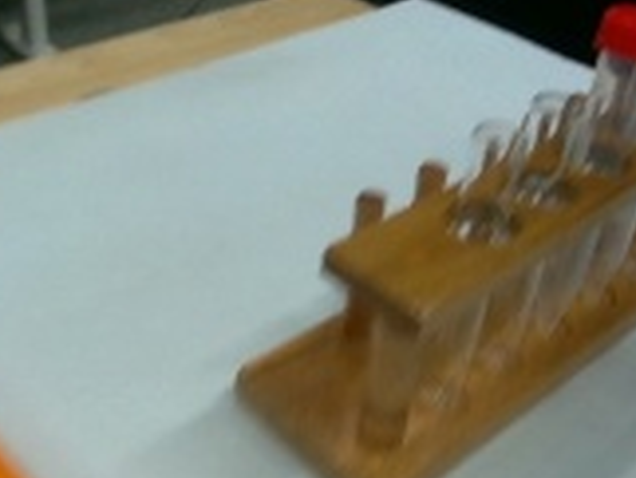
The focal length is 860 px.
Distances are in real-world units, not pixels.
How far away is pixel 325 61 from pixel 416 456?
316mm

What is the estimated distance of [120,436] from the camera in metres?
0.280

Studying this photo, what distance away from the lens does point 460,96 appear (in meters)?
0.502

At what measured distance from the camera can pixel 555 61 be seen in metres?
0.554

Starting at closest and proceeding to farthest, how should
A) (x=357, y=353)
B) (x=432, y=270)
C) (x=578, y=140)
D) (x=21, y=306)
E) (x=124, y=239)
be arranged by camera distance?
(x=432, y=270), (x=578, y=140), (x=357, y=353), (x=21, y=306), (x=124, y=239)

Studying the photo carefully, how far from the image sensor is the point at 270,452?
28.1cm

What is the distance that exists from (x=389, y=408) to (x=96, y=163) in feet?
0.715

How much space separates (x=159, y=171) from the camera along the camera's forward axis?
0.409 m

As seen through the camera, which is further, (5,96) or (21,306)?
(5,96)

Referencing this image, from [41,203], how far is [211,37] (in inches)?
9.80

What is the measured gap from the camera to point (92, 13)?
2093 millimetres

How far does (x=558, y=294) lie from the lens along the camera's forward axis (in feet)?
0.994

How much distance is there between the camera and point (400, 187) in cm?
41.8

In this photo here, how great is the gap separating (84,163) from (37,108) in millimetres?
100

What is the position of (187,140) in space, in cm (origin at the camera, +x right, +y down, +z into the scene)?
(-6.7, -5.1, 43.7)

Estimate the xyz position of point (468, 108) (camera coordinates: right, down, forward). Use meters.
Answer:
(0.084, -0.074, 0.490)

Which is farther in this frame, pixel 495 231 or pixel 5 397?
pixel 5 397

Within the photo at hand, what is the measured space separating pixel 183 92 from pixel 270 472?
0.262 m

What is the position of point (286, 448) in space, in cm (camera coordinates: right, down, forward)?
(-1.1, 6.8, 28.2)

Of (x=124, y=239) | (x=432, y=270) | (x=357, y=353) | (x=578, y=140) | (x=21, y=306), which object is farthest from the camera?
(x=124, y=239)

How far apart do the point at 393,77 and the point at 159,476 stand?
1.039 feet

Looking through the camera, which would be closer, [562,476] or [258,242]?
[562,476]

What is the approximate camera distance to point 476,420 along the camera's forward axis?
281 mm
